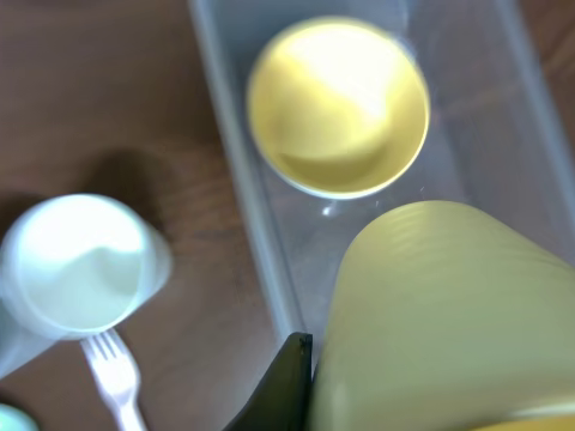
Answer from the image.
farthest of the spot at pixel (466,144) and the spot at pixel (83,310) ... the spot at pixel (466,144)
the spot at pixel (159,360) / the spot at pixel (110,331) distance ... 4.2 centimetres
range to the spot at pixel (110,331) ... 29.2 centimetres
